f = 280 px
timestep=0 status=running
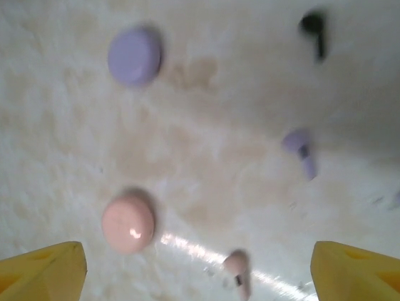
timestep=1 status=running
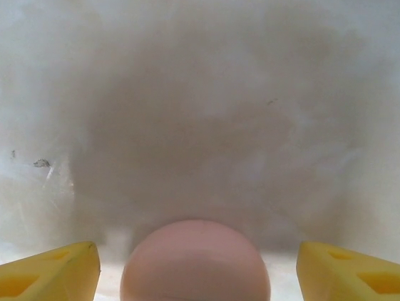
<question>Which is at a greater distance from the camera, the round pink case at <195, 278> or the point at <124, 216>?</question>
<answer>That would be the point at <124, 216>.</answer>
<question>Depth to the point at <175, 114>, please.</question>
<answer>8.8 centimeters.</answer>
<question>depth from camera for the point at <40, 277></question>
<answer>It's 6.8 centimeters away.</answer>
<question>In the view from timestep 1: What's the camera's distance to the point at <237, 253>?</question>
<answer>Close to 8.0 centimeters.</answer>
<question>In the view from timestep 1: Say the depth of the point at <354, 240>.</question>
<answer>The camera is 10.1 centimeters from the point at <354, 240>.</answer>
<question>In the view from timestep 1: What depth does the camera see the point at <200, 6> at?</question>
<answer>Depth: 7.9 centimeters.</answer>
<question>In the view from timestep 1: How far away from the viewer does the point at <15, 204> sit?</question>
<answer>I'd say 9.6 centimeters.</answer>
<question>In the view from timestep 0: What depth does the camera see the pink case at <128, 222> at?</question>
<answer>Estimated at 23.3 centimeters.</answer>
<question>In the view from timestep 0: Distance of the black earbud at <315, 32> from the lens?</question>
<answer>Somewhere near 18.4 centimeters.</answer>
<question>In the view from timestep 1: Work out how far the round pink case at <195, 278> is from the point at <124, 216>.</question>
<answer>It comes to 3.4 centimeters.</answer>
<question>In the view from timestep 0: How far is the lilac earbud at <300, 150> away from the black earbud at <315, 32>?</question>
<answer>Around 7.9 centimeters, point to point.</answer>
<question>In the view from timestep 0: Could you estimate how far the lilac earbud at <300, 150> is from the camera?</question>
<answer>About 18.8 centimeters from the camera.</answer>
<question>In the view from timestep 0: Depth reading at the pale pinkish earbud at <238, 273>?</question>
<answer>20.7 centimeters or so.</answer>
